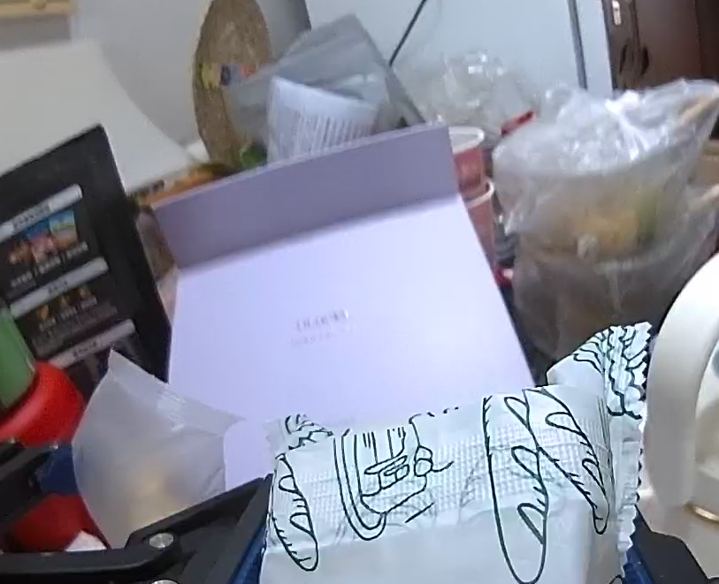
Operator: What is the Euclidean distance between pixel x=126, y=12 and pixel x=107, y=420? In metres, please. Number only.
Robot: 0.644
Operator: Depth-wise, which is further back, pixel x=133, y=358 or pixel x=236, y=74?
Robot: pixel x=236, y=74
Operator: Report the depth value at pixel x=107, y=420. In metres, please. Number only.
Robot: 0.177
